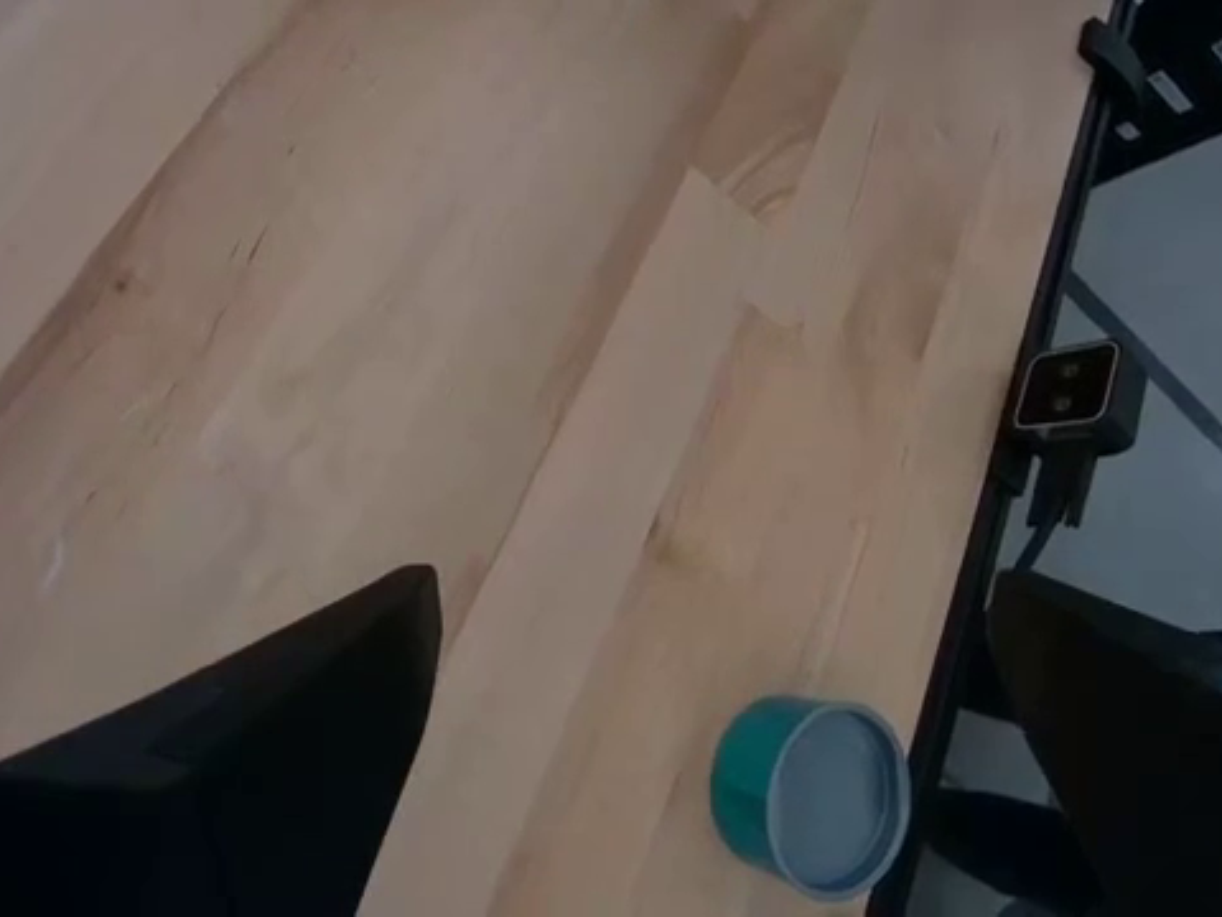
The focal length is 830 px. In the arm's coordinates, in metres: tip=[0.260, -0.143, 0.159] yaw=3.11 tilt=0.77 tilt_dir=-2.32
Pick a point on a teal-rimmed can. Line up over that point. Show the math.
Teal-rimmed can: at (810, 775)
Spot straight below the gripper: (396, 624)
Gap right in the picture ≈ 0.137 m
Gap up in the picture ≈ -0.051 m
Picture right, in the arm's axes = (cos(yaw), sin(yaw)) = (cos(3.11), sin(3.11)) = (-1.000, 0.032)
Picture up, in the arm's axes = (-sin(yaw), cos(yaw)) = (-0.032, -1.000)
Move = gap right · picture right + gap up · picture up = 0.137 · (-1.000, 0.032) + (-0.051) · (-0.032, -1.000) = (-0.135, 0.055) m
Goal = tip + move = (0.260, -0.143) + (-0.135, 0.055) = (0.125, -0.088) m
Distance to move = √((-0.135)² + 0.055²) = 0.146 m
Lined up to begin with (within 0.02 m)? 0.146 ≥ 0.02, so no
